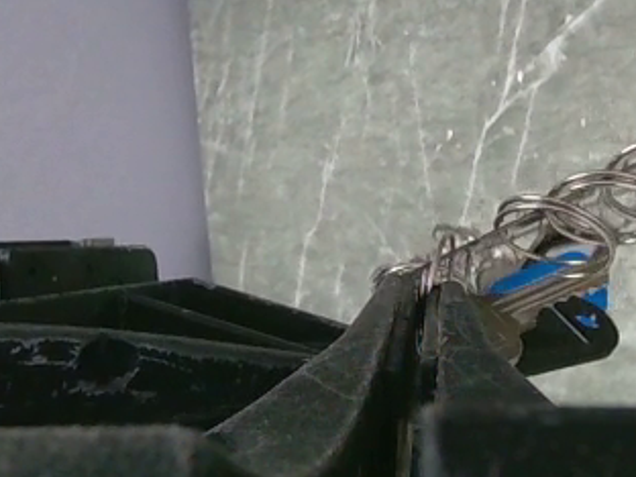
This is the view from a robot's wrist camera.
Estimate how far from the lens the spot at (x=64, y=353) is. Use a full sentence.
The spot at (x=64, y=353) has a depth from the camera of 13.0 centimetres.

What's the distance to the spot at (x=579, y=155) from the camera position? Use a full sentence.
Measured from the camera, the spot at (x=579, y=155) is 41.5 centimetres away.

Need depth of the spot at (x=235, y=41) from the camera. Use a full sentence.
The distance between the lens and the spot at (x=235, y=41) is 66.4 centimetres.

Length of the straight line joining the spot at (x=579, y=155) and the spot at (x=64, y=353)? Use a full sentence.
In the real scene, the spot at (x=579, y=155) and the spot at (x=64, y=353) are separated by 34.1 centimetres, point to point.

between the spot at (x=282, y=153) and the spot at (x=620, y=376) which is further from camera
Use a full sentence.
Comparing how far the spot at (x=282, y=153) and the spot at (x=620, y=376) are from the camera, the farther is the spot at (x=282, y=153).

How far off is the spot at (x=66, y=3) from whoever took this picture? Tell me briefly.
The spot at (x=66, y=3) is at a depth of 68.9 centimetres.

From where this photo was taken, how far away is the spot at (x=518, y=180)? Use a full sentence.
From the look of it, the spot at (x=518, y=180) is 45.2 centimetres from the camera.

